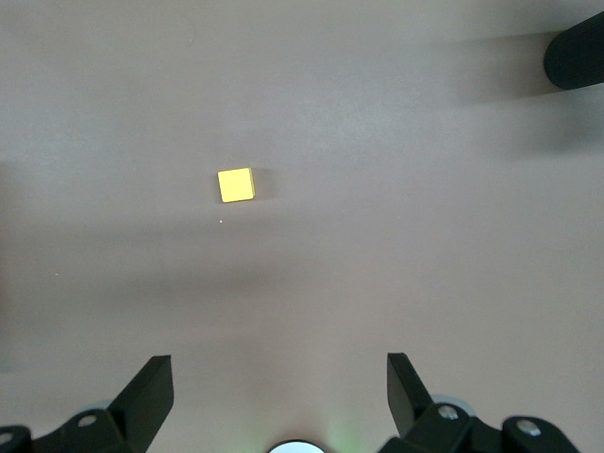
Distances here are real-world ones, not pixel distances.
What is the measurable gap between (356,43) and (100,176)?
48.8cm

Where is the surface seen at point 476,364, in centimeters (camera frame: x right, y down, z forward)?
(33.2, 26.4, 70.0)

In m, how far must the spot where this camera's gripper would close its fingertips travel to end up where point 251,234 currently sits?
0.495

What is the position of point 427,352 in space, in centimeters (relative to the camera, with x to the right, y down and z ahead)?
(23.4, 23.8, 69.4)

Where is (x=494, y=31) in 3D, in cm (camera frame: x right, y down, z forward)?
(31.1, -32.3, 59.4)

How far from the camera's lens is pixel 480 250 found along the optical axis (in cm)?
65.9

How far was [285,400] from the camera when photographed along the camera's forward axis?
0.709 meters

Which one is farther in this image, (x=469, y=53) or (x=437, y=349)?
(x=437, y=349)

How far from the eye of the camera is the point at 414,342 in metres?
0.690

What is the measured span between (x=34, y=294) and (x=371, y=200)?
63.7 centimetres

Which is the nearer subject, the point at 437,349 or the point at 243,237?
the point at 243,237

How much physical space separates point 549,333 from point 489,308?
0.437 ft

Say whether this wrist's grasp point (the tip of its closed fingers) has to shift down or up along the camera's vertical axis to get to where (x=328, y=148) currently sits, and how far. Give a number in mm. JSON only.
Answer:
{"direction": "up", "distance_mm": 195}

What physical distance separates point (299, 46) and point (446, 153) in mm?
306

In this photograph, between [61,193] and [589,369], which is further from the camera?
[589,369]

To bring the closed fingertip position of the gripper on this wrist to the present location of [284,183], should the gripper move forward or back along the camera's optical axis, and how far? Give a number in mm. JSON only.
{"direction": "forward", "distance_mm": 471}

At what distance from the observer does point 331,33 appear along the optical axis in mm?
592

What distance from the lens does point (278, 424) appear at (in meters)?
0.718

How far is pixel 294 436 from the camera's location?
723mm

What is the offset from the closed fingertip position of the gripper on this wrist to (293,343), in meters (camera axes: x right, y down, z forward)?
(-0.009, 0.159, 0.524)

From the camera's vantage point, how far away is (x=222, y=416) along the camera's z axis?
71.3cm

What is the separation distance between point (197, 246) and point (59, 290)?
0.886 ft

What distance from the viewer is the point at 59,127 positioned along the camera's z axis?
24.12 inches

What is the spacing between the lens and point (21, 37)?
1.924ft

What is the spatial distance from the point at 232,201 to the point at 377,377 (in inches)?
17.16

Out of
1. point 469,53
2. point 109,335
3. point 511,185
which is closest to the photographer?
point 469,53

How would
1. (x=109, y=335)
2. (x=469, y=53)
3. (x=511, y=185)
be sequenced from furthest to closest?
(x=109, y=335)
(x=511, y=185)
(x=469, y=53)
